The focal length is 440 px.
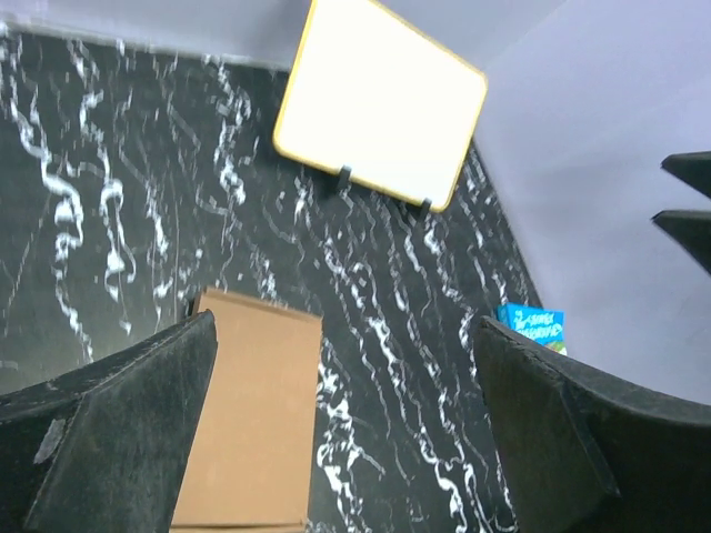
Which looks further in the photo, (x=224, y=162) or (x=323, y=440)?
(x=224, y=162)

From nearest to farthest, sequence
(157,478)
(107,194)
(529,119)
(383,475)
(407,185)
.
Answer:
(157,478) → (107,194) → (383,475) → (407,185) → (529,119)

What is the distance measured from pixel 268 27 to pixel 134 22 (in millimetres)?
162

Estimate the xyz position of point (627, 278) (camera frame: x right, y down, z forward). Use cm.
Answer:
(47.7, 1.5, 73.6)

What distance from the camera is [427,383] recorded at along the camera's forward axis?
574 mm

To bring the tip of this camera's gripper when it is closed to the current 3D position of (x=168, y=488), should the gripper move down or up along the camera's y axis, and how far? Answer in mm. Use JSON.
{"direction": "down", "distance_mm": 37}

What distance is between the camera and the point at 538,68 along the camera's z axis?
800mm

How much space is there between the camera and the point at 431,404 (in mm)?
566

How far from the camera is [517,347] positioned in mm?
110

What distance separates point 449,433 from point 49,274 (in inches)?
19.03

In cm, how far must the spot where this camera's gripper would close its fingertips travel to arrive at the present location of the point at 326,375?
35.6

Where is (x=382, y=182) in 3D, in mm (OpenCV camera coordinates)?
(49, -121, 608)

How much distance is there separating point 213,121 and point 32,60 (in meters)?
0.179

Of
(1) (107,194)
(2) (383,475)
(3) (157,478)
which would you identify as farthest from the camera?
(2) (383,475)

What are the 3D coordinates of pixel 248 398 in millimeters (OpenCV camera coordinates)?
(-91, 118, 399)

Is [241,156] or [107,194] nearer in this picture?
[107,194]

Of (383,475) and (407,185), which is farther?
(407,185)

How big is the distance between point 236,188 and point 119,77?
168mm

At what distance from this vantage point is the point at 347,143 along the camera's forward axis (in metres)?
0.565

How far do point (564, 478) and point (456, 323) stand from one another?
22.61 inches

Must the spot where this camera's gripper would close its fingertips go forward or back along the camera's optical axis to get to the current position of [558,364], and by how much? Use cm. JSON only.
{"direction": "back", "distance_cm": 5.4}

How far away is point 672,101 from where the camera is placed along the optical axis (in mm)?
656

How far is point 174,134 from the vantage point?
0.482 metres

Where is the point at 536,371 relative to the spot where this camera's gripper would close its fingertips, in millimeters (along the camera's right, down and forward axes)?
(44, 4, -52)

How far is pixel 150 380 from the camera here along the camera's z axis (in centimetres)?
10.0

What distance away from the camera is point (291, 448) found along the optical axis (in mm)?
406

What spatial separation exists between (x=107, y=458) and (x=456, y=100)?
65.1cm
